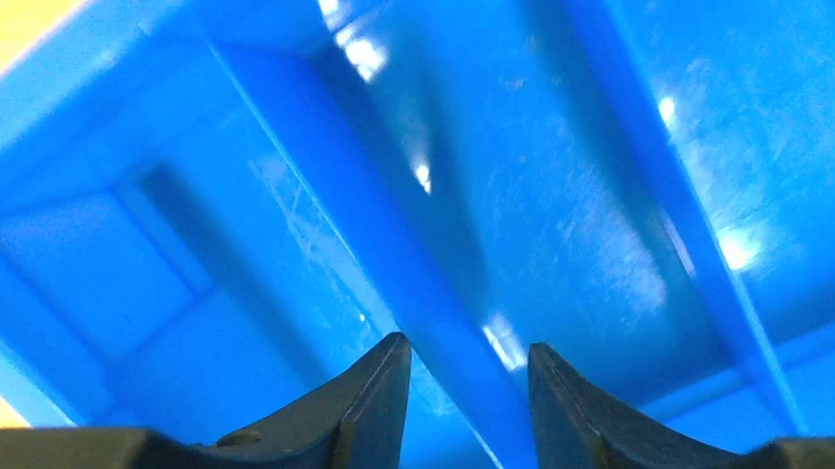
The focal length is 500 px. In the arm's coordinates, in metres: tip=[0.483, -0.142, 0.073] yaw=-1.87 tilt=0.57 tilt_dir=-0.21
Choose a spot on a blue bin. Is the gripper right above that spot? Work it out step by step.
Blue bin: pixel (628, 181)
Spot straight below the gripper: (477, 290)
Offset right in the picture ~ 0.053 m
Offset up in the picture ~ 0.044 m
Picture right, in the arm's axes = (cos(yaw), sin(yaw)) = (cos(-1.87), sin(-1.87)) = (-0.295, -0.956)
Picture up, in the arm's axes = (-sin(yaw), cos(yaw)) = (0.956, -0.295)
Move = offset right * picture right + offset up * picture up = 0.053 * (-0.295, -0.956) + 0.044 * (0.956, -0.295) = (0.026, -0.064) m
Target = tip + move = (0.483, -0.142) + (0.026, -0.064) = (0.509, -0.206) m
Distance to move = sqrt(0.026**2 + (-0.064)**2) = 0.069 m
Lined up (within 0.02 m)? 0.069 >= 0.02, so no
